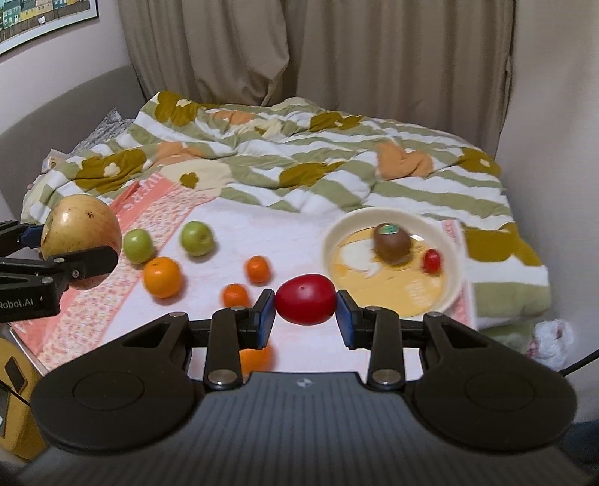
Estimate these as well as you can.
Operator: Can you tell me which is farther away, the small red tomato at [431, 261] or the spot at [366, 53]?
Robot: The spot at [366, 53]
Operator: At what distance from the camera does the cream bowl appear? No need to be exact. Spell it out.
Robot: Thirteen inches
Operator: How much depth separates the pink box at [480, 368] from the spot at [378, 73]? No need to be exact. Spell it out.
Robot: No pink box visible
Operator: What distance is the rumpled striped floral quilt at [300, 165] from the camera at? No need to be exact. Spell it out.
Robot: Thirty-six inches
